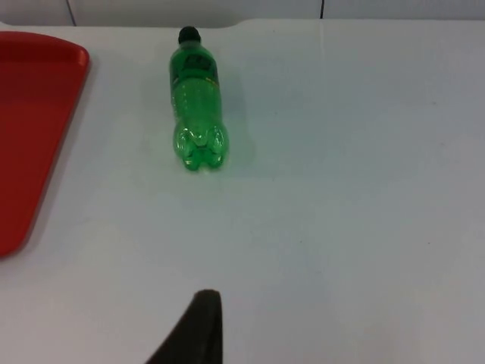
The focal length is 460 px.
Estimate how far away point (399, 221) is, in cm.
47.1
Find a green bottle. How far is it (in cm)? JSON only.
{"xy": [201, 140], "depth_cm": 49.5}
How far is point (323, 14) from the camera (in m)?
0.723
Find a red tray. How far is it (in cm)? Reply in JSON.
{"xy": [42, 67], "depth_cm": 65.1}
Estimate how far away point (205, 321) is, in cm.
9.6
